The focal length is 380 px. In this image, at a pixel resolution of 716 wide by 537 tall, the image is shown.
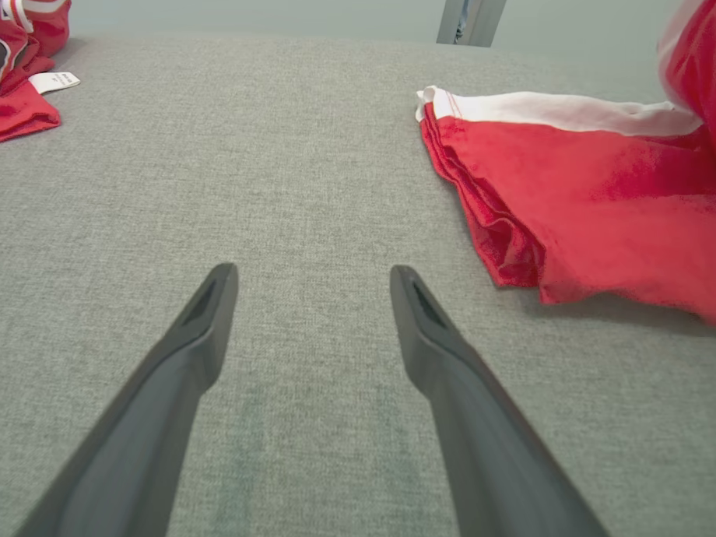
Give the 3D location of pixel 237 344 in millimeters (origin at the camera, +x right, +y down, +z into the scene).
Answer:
(-47, 30, 147)

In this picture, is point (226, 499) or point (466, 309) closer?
point (226, 499)

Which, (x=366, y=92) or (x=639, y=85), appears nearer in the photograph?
(x=366, y=92)

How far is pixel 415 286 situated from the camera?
0.323 feet

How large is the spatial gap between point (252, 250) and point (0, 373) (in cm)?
11.1

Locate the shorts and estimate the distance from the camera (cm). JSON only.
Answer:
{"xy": [622, 214], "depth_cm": 19.5}

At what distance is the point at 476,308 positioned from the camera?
0.559 ft

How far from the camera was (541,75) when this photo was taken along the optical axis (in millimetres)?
336

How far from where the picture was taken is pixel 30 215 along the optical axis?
0.550 ft

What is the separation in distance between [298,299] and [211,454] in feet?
0.219

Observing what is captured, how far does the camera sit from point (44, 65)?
0.871 ft

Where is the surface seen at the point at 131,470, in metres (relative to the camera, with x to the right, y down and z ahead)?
(-0.034, 0.031, 0.054)

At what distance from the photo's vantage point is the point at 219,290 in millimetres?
89

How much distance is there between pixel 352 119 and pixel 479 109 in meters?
0.078

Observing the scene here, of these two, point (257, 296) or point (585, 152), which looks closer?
point (257, 296)

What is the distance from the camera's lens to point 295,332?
0.502ft

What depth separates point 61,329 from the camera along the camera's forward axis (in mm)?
138

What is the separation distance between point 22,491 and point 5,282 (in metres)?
0.089
